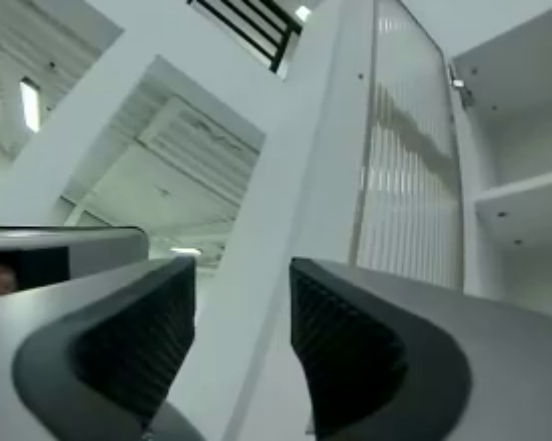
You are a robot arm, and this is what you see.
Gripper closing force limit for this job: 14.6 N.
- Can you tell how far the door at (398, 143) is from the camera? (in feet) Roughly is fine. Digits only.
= 1
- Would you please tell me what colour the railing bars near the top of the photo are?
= Black
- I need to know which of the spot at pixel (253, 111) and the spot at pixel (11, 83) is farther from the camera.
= spot at pixel (11, 83)
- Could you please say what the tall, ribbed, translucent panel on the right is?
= A cabinet door
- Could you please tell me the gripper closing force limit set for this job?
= The gripper closing force limit is 14.6 N.
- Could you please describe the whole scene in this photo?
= The view looks upward from between two dark, ridged gripper fingers in a mostly white indoor space. On the right is an open cabinet with shelving and a ribbed, translucent door. Beyond the white frame on the left, a high ceiling with bright lights can be seen.
